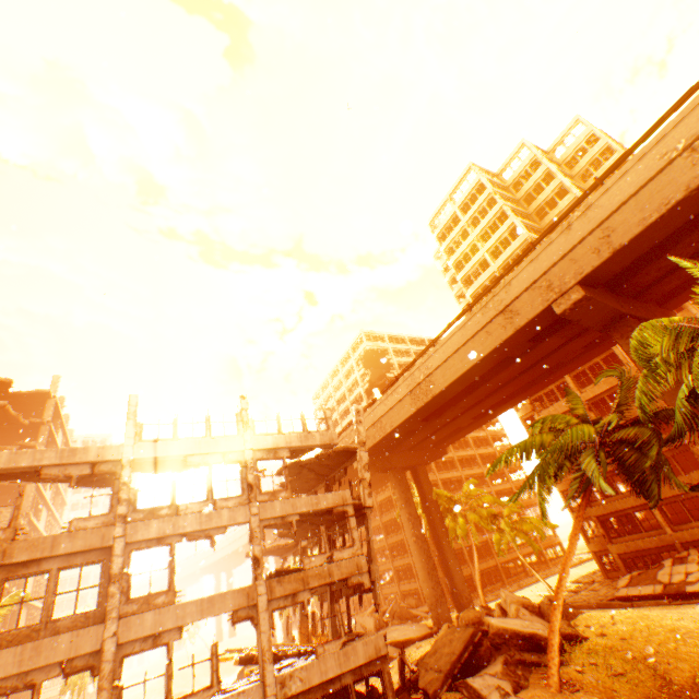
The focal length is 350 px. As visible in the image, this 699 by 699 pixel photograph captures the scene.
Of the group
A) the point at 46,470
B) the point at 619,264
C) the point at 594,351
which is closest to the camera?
the point at 46,470

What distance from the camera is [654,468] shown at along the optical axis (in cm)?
1179

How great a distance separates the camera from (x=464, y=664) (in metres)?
16.8

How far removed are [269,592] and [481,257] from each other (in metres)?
42.3

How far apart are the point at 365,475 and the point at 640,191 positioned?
61.5ft

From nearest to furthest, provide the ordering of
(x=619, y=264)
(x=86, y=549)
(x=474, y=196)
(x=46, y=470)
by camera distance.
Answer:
(x=86, y=549)
(x=46, y=470)
(x=619, y=264)
(x=474, y=196)

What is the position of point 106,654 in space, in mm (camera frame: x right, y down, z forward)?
(-7768, 9758, 11172)

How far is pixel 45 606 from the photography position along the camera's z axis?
11.4 meters

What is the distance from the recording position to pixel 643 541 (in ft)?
92.7

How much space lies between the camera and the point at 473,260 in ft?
149

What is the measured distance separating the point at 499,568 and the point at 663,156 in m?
50.6

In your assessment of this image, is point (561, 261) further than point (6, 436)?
No

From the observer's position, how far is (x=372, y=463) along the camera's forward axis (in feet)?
113

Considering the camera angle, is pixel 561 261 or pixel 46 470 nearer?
pixel 46 470

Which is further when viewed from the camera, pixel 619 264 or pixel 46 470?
pixel 619 264

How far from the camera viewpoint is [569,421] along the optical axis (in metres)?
13.5

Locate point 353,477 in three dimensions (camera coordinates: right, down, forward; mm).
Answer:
(456, 15296, 41656)

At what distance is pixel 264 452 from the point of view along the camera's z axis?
17.5m

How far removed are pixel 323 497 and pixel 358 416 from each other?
5.64 meters

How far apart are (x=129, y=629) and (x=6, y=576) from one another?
4291mm

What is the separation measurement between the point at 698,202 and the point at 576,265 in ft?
15.8

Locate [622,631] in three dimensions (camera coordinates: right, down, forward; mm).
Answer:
(13986, 14490, 17938)

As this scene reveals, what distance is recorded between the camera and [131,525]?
1340 cm
